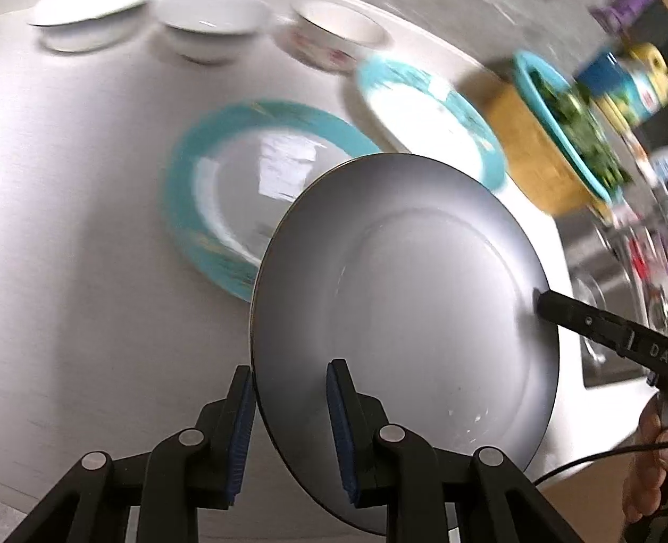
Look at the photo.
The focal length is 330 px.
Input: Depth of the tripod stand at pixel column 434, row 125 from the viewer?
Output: No tripod stand in view, so I can't say.
